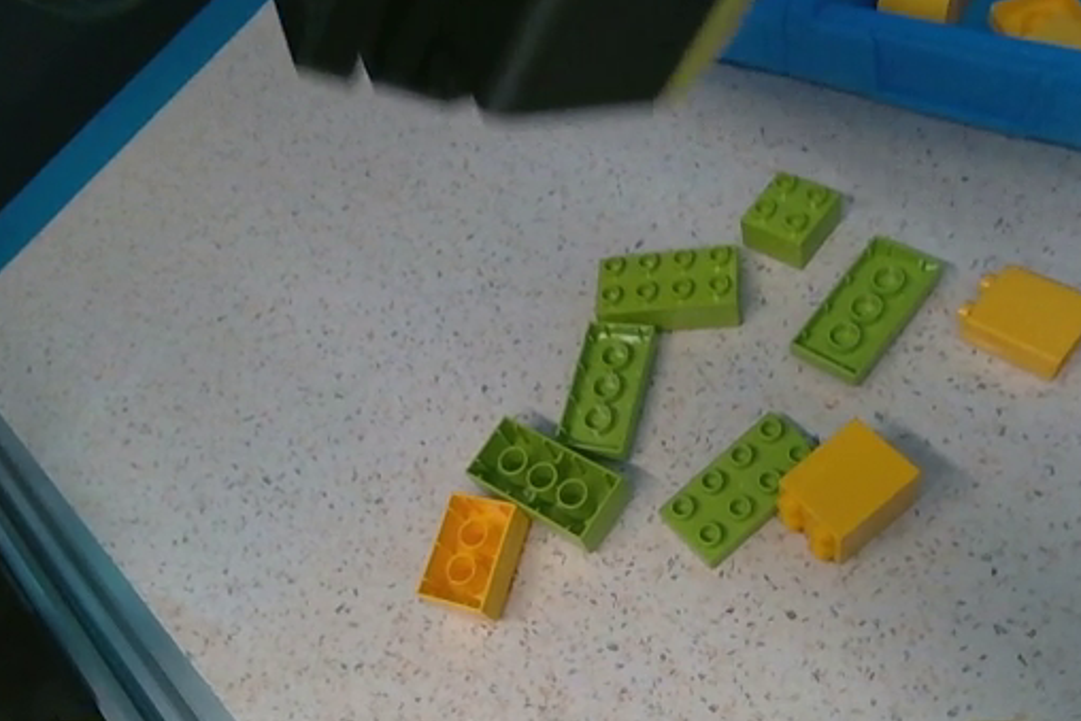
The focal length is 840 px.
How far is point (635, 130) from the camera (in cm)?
44.5
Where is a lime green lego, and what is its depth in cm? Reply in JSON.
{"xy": [562, 490], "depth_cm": 35.0}
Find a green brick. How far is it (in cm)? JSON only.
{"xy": [873, 300], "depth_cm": 35.2}
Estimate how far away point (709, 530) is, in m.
0.332
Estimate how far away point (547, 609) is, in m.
0.351
